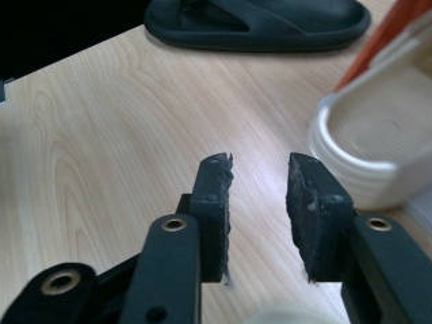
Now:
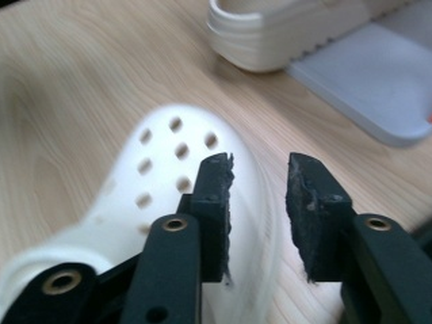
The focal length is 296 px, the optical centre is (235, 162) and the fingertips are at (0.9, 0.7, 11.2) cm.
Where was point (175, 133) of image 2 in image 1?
out of view
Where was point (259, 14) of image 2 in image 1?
[393, 163]
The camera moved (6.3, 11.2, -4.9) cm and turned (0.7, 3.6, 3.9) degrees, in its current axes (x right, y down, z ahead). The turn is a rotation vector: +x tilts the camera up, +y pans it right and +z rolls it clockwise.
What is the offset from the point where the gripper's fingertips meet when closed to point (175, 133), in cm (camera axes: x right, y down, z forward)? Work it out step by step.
Match in image 1: out of view, so can't triangulate
Estimated depth ≈ 16.9 cm
Right of the camera = (x - centre x) * depth / focal length = (175 - 235) * 16.9 / 296 = -3.4 cm
Down from the camera = (y - centre y) * depth / focal length = (133 - 162) * 16.9 / 296 = -1.7 cm
Offset = (right, down, depth) - fingertips = (-3.4, -1.7, 16.9) - (0.9, 0.7, 11.2) = (-4.3, -2.4, 5.7) cm
Between the fingers? no
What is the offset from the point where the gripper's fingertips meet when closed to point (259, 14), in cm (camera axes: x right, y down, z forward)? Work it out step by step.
Match in image 1: (393, 163)
Lens distortion: small
Corrected for the turn = (393, 163) rotated by (-0.7, -3.6, -3.9) degrees = (370, 157)
Parallax in y = 157 - 14 = 143 px
Pixels from centre = 157 - 162 = -5 px
Depth = (focal length * move down - pixels from centre * move ahead) / parallax = (296 * 11.2 - (-5) * (-4.9)) / 143 = (3315.2 - 24.5) / 143 = 3290.7 / 143 = 23.0 cm
Right of the camera ≈ 1.9 cm
Down from the camera ≈ -11.6 cm
Offset = (right, down, depth) - fingertips = (1.9, -11.6, 23.0) - (0.9, 0.7, 11.2) = (1.0, -12.3, 11.8) cm
Between the fingers? no
